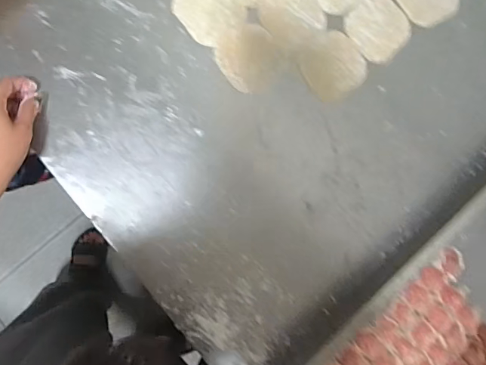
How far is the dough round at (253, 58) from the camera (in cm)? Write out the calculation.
Opposite edges: (228, 32), (270, 82)
Actual size ≈ 8.3 cm
Apparent size = √((270 − 228)² + (82 − 32)²) = 65 px
Focal length ≈ 430 px
Depth = focal length × actual size / apparent size = 430 × 8.3 / 65 = 54.9 cm
